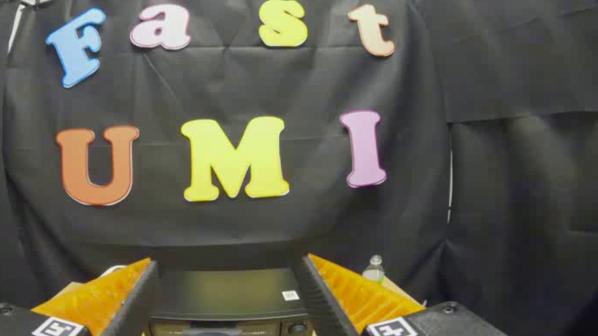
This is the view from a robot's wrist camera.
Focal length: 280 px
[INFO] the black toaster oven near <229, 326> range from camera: 42.7cm
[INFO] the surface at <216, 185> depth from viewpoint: 88.6cm
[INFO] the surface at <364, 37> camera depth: 105.2cm
